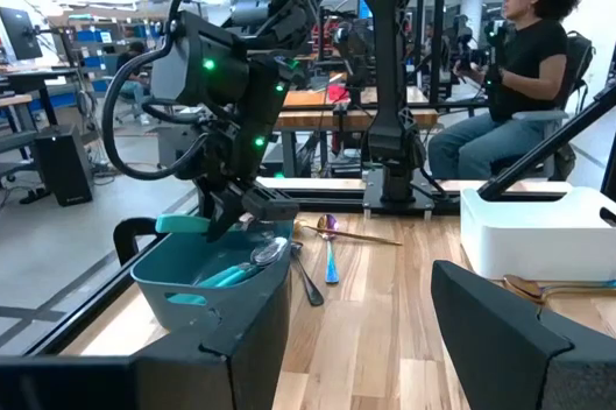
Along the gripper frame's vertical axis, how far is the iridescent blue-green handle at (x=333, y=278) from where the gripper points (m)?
down by 0.205 m
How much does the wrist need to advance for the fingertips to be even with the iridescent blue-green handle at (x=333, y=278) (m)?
0.357 m
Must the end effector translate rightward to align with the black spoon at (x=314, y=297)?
no
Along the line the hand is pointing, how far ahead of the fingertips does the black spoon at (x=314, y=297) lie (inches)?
12.5 in
